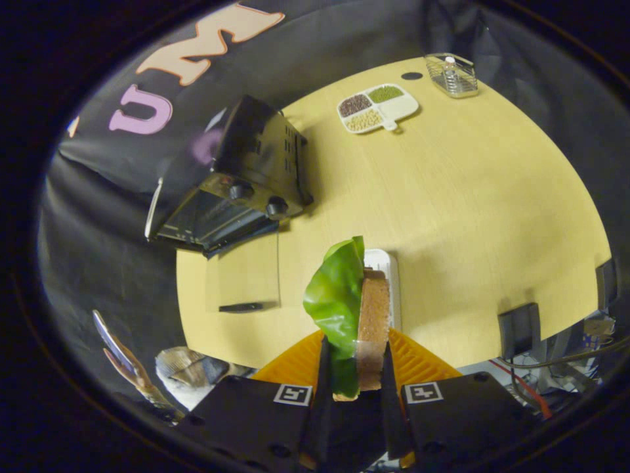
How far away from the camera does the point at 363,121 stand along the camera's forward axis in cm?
37.7

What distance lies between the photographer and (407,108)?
1.071ft

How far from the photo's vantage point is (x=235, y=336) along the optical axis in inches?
17.37

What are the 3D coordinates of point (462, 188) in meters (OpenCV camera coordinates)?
(0.215, -0.087, 0.257)

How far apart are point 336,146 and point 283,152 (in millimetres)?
117

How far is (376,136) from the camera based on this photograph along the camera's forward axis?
0.367 metres

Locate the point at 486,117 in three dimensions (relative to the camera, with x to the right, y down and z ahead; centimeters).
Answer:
(30.2, -27.1, 24.4)

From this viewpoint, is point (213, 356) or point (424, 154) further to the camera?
point (213, 356)

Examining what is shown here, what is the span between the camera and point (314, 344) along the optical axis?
0.115 meters

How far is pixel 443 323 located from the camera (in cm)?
22.5

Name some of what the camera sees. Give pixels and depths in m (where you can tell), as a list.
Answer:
- green lettuce leaf [334, 298]: 0.115 m
- round wooden table [470, 190]: 0.250 m
- black toaster oven [241, 177]: 0.271 m
- clear basket [452, 75]
- white plate [386, 263]: 0.256 m
- white divided dish [378, 108]: 0.362 m

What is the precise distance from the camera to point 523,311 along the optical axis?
0.506 feet

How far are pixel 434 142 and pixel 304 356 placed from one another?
1.286 ft

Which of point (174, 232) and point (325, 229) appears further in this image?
point (174, 232)

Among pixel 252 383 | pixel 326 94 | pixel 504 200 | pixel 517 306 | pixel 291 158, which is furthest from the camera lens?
pixel 326 94

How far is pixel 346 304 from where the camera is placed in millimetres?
112

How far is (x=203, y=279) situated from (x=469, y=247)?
648 millimetres

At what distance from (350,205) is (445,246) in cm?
17.4
